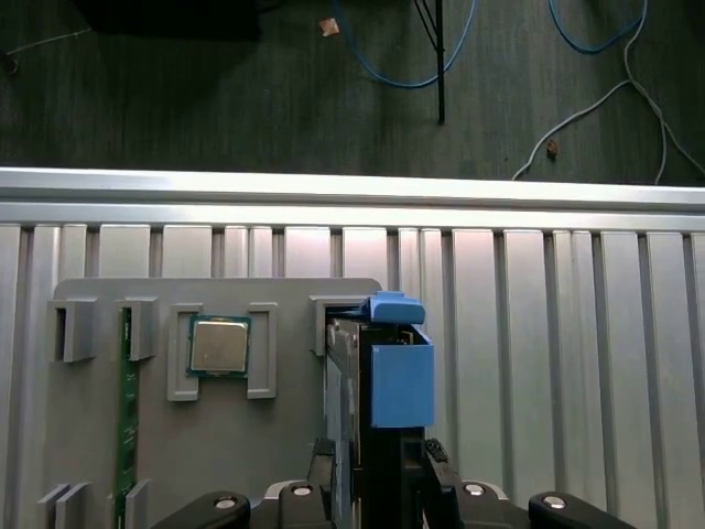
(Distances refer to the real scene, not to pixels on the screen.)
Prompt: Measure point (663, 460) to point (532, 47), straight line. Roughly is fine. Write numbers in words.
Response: One hundred twenty-eight centimetres.

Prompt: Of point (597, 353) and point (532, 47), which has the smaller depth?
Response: Point (597, 353).

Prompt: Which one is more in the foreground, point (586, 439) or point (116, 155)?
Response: Point (586, 439).

